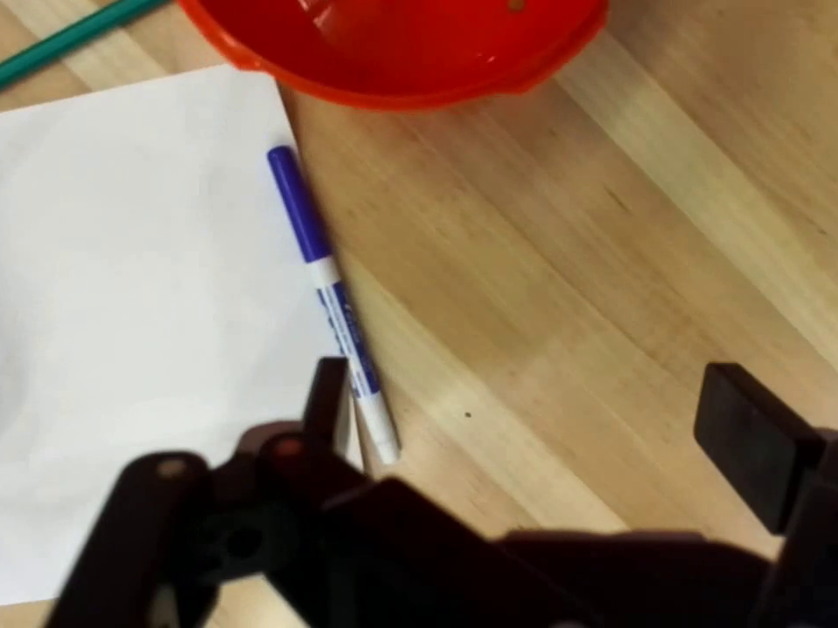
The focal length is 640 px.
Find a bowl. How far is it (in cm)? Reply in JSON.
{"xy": [408, 52], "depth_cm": 25.1}
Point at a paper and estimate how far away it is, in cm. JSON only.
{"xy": [121, 288], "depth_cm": 27.5}
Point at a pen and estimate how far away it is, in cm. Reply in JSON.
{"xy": [336, 304], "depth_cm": 26.2}
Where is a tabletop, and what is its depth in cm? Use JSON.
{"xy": [601, 262], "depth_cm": 26.2}
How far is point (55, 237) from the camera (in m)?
0.273
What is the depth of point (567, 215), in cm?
26.0
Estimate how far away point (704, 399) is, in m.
0.158
